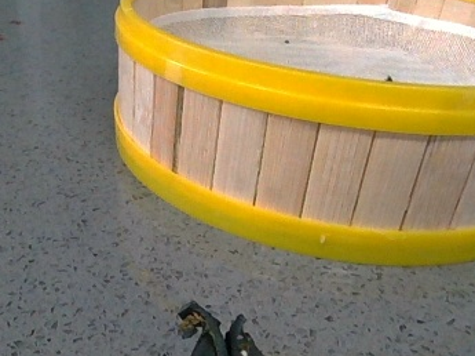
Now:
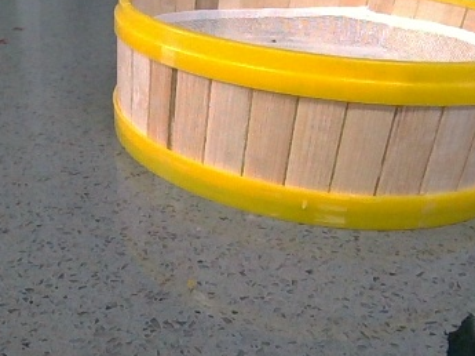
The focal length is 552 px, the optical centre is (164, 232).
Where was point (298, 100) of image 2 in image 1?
[318, 127]
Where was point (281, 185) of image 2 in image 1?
[297, 217]
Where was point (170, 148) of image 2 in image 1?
[175, 170]
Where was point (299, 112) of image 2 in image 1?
[320, 140]
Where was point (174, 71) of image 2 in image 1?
[180, 88]
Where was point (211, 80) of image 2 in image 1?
[221, 101]
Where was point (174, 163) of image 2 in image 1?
[179, 187]
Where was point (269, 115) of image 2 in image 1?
[285, 142]
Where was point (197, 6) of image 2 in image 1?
[205, 3]
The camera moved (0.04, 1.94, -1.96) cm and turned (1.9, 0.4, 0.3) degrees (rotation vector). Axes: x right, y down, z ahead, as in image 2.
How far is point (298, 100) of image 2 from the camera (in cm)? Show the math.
Same point in image 1: (318, 127)
Lens distortion: small
Corrected for the turn = (318, 127) rotated by (-1.9, -0.4, -0.3) degrees = (312, 145)
Disparity in y = 145 − 100 = 45 px
Pixels from centre = 145 − 232 = -87 px
Depth = (focal length × move down − pixels from centre × move ahead) ÷ disparity = (552 × 1.94 − (-87) × (-1.96)) ÷ 45 = (1070.88 − 170.52) ÷ 45 = 900.36 ÷ 45 = 20.0 cm
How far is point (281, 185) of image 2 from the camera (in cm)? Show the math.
Same point in image 1: (297, 217)
Lens distortion: small
Corrected for the turn = (297, 217) rotated by (-1.9, -0.4, -0.3) degrees = (293, 235)
Disparity in y = 235 − 185 = 50 px
Pixels from centre = 235 − 232 = 3 px
Depth = (focal length × move down − pixels from centre × move ahead) ÷ disparity = (552 × 1.94 − 3 × (-1.96)) ÷ 50 = (1070.88 − (-5.88)) ÷ 50 = 1076.76 ÷ 50 = 21.5 cm
